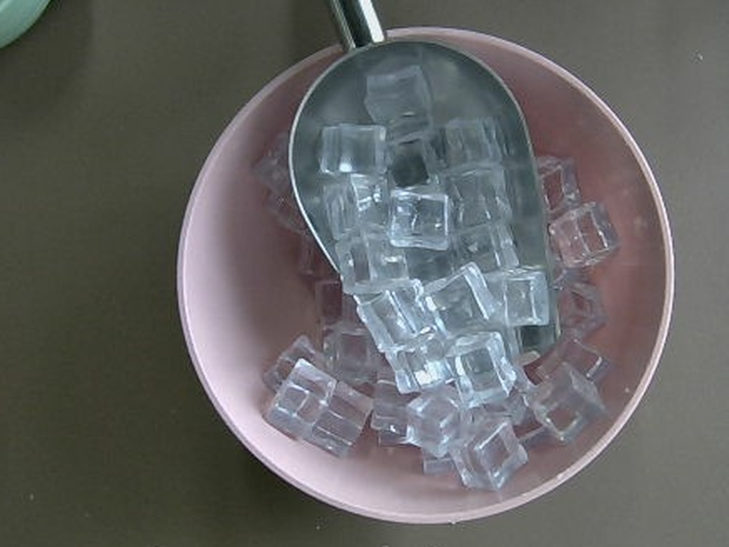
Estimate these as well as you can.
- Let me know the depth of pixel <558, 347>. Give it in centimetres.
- 33.9cm
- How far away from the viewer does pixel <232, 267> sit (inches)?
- 13.8in
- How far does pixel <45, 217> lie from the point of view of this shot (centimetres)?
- 43.3cm
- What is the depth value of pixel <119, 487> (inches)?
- 16.2in
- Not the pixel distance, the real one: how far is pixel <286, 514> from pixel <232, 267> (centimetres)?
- 13.8cm
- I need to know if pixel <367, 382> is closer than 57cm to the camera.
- yes
